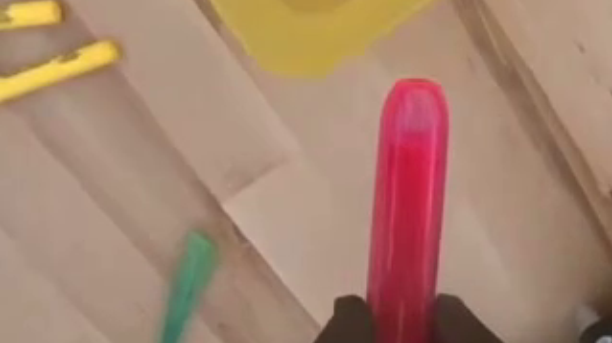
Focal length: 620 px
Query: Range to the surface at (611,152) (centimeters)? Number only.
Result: 26.9
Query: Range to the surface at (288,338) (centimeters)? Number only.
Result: 30.6
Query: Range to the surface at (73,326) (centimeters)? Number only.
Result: 30.7
